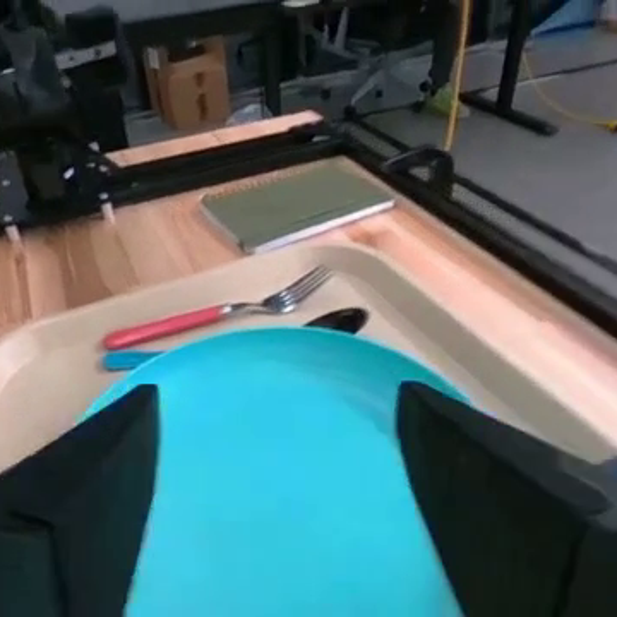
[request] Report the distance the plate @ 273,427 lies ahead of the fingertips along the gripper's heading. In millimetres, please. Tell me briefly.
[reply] I'd say 227 mm.
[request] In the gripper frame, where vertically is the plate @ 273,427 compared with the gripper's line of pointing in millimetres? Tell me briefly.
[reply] Move 147 mm down.
